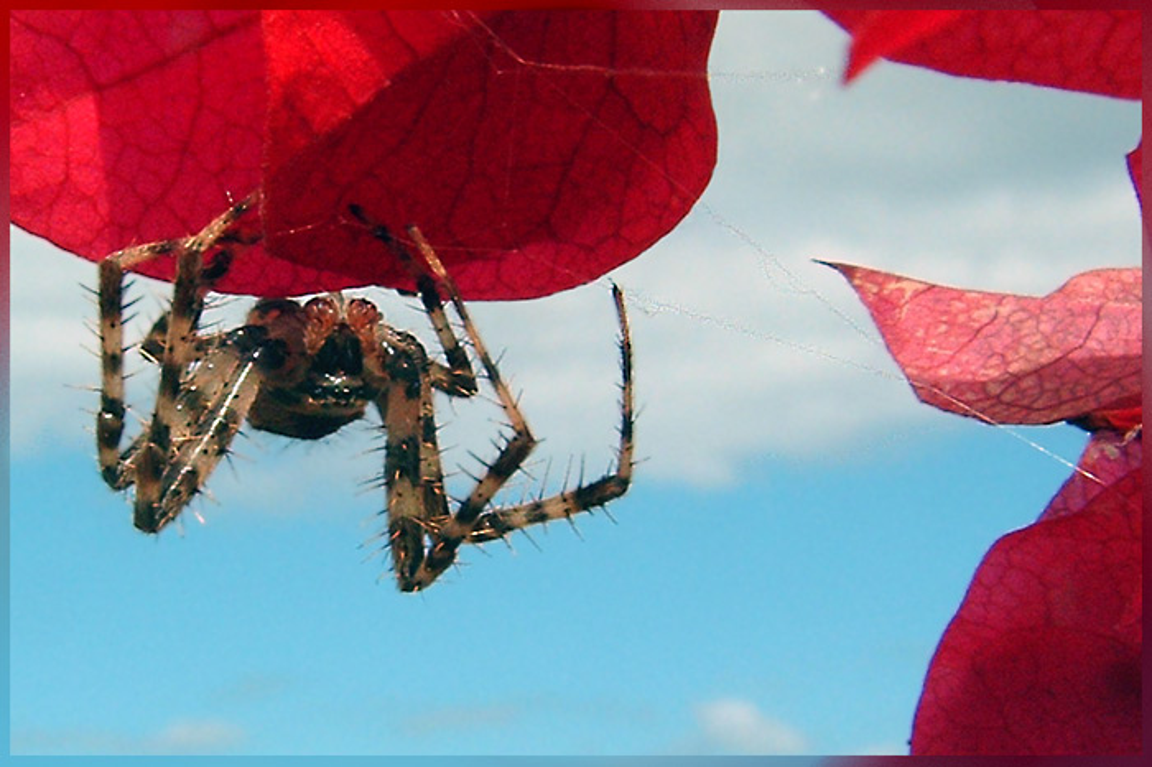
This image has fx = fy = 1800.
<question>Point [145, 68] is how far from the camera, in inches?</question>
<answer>Estimated at 3.3 in.</answer>
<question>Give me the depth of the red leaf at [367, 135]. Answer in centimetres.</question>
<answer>Looks like 7.8 cm.</answer>
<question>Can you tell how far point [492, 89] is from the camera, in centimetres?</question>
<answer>Looks like 7.8 cm.</answer>
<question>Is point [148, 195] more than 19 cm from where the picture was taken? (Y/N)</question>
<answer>N.</answer>
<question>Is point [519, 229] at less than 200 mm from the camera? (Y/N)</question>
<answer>Y.</answer>
